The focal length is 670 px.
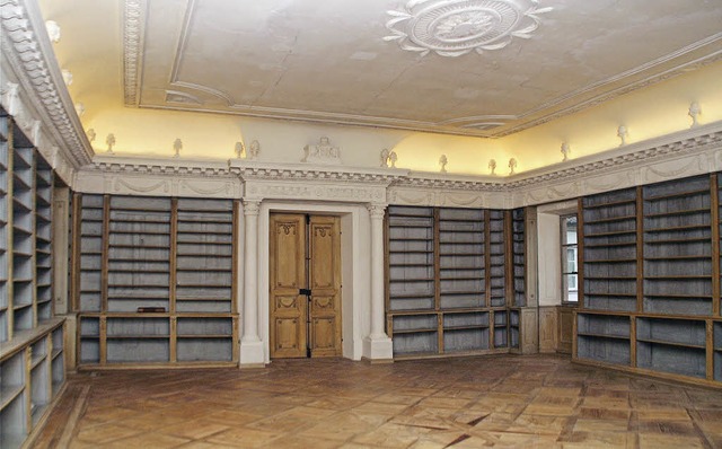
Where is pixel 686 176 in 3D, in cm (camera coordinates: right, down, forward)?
(379, -56, 777)

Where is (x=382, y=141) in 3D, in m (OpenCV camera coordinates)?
(0.34, -1.28, 10.31)

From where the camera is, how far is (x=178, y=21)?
591cm

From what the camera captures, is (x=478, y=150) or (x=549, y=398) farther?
(x=478, y=150)

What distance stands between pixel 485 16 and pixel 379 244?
4660 mm

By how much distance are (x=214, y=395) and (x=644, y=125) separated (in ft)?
20.2

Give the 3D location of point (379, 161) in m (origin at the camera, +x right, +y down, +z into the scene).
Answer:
(0.29, -0.96, 10.27)

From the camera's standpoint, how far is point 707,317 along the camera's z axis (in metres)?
7.39

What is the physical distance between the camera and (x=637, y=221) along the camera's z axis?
841 centimetres

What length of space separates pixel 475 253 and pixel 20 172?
6.90 m

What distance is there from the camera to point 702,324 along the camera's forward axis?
7684 mm

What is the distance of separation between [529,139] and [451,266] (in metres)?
2.34

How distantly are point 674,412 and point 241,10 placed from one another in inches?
210

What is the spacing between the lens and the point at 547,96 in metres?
8.37

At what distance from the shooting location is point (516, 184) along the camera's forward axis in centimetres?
1058

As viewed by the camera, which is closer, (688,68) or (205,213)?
(688,68)

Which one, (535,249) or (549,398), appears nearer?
(549,398)

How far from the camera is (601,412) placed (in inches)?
244

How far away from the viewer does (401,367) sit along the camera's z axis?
922 cm

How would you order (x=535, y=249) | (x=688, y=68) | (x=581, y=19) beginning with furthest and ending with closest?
(x=535, y=249) > (x=688, y=68) > (x=581, y=19)

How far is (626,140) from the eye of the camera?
869 centimetres

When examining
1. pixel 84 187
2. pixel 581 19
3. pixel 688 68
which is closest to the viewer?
pixel 581 19

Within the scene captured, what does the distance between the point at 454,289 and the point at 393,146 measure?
96.7 inches
